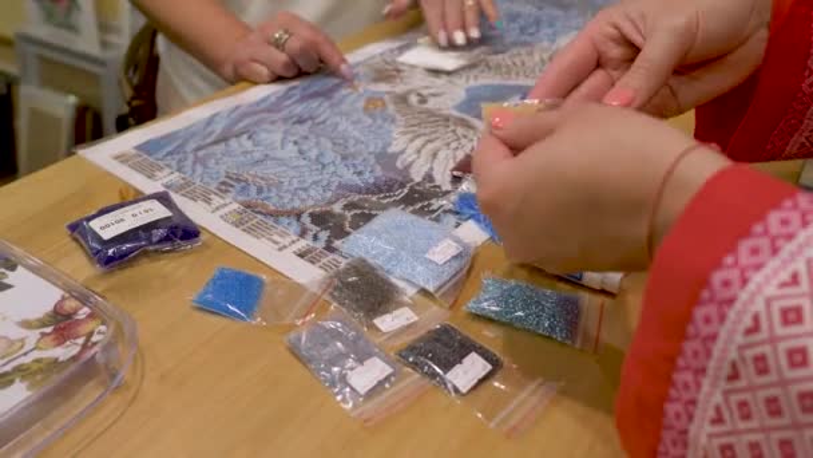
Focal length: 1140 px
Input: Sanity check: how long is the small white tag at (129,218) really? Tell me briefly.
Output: Judging from the image, the small white tag at (129,218) is about 4.2 cm long.
